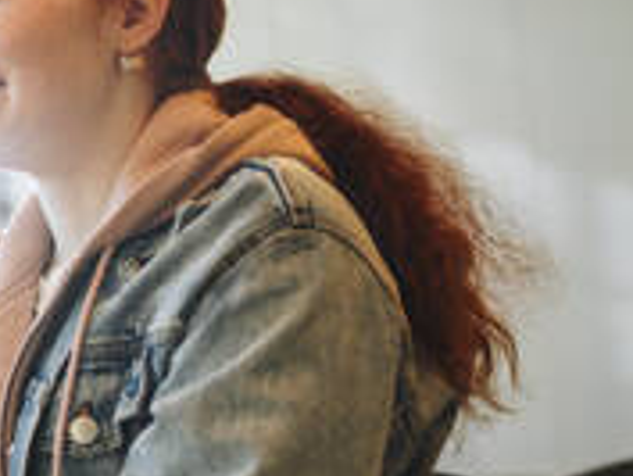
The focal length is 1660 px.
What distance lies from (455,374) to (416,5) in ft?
22.0

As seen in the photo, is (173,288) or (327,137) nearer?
(173,288)

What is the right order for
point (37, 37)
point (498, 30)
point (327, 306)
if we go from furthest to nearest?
point (498, 30) > point (37, 37) > point (327, 306)

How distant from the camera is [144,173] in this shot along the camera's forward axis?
4.11 ft

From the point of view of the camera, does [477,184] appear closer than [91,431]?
No

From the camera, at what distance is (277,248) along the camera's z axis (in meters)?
1.08

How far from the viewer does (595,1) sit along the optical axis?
24.0ft

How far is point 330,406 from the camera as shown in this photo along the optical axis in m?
1.02

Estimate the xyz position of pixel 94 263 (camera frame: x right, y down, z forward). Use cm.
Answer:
(-16, 2, 121)

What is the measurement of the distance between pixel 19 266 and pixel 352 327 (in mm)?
417

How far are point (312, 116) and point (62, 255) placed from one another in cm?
23

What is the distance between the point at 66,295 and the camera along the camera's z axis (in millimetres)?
1208

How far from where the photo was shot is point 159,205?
3.92 feet

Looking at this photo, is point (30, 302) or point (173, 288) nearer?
point (173, 288)

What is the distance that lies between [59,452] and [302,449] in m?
0.23

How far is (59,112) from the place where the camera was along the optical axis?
1.32 m

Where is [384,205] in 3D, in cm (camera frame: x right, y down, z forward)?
(5, -2, 125)

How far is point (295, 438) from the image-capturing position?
3.23 feet

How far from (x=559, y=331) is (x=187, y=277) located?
6281 millimetres

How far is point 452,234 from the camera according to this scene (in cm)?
125

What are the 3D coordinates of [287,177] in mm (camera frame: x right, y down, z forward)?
(-20, -41, 1123)

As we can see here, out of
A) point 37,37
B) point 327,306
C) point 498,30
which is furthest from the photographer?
point 498,30

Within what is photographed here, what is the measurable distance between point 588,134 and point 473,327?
619 cm
